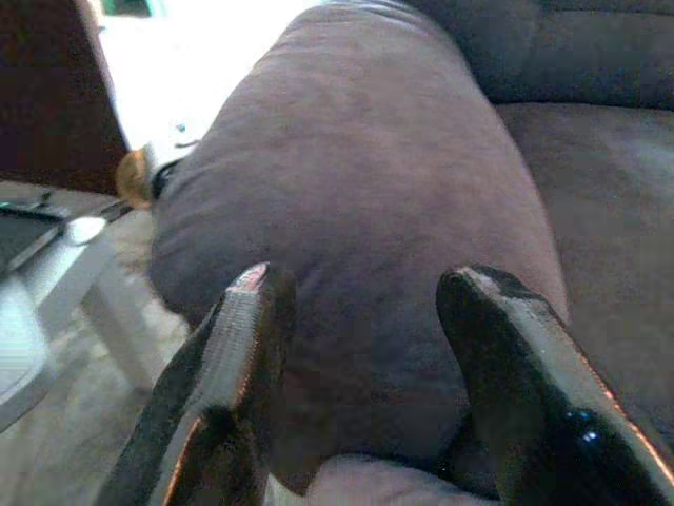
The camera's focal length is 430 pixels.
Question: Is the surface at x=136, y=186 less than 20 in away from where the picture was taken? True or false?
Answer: false

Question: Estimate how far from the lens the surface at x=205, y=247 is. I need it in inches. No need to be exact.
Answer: 8 in

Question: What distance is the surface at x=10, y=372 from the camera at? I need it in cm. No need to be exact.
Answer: 34 cm

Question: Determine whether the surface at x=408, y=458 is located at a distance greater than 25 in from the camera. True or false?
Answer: false

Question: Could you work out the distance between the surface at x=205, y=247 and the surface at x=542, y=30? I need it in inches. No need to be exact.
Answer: 24 in

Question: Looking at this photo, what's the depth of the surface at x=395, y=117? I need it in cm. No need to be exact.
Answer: 28 cm

